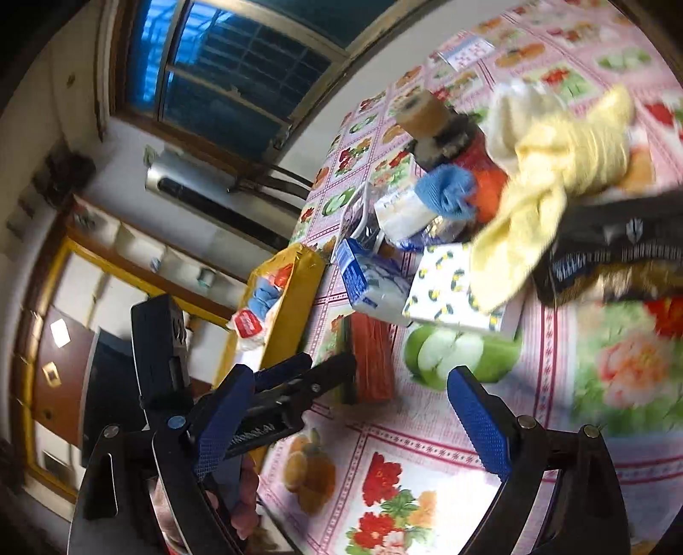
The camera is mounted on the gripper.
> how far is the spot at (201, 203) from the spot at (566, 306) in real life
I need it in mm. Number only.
2110
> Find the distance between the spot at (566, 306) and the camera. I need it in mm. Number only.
103
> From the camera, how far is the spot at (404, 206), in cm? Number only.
16.7
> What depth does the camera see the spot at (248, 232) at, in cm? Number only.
190.7
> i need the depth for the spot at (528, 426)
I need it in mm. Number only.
63
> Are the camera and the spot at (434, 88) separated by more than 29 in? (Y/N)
N
